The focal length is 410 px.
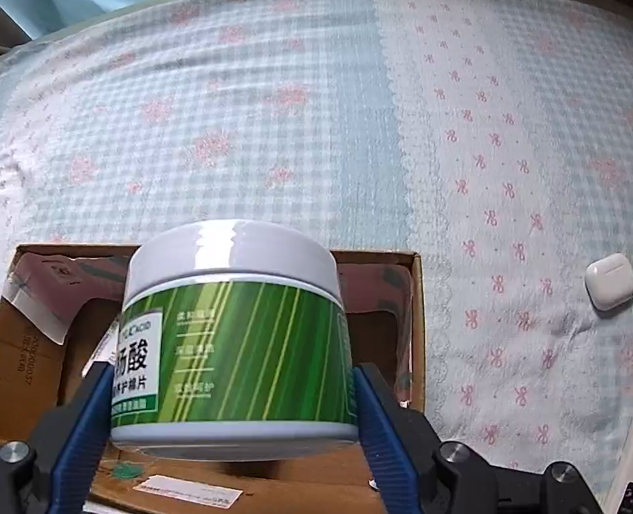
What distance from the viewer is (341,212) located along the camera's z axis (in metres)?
0.371

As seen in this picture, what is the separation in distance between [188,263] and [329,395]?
0.158ft

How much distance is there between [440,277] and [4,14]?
32.15 inches

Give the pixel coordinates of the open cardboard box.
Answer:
(414, 317)

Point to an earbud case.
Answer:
(609, 281)

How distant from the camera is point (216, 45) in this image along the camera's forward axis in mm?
498

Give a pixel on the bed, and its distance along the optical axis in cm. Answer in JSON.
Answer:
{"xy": [298, 111], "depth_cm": 42.8}

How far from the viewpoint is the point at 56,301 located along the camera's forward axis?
29.9 centimetres

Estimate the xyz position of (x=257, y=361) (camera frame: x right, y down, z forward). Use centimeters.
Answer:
(-1.3, 2.3, 8.9)

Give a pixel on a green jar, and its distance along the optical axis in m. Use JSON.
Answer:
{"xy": [234, 344], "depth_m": 0.090}

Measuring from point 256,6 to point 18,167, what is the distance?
1.386ft

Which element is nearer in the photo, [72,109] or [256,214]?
[256,214]

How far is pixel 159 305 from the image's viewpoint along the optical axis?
0.096 metres

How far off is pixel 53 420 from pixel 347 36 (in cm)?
52.5

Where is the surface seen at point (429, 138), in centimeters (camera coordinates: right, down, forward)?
(11.8, -11.8, 39.6)

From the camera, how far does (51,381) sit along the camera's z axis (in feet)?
0.956

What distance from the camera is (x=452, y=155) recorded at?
384mm

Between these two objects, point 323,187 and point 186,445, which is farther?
point 323,187

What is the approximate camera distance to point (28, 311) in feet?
0.888

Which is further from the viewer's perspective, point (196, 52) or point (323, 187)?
point (196, 52)

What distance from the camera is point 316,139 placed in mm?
409
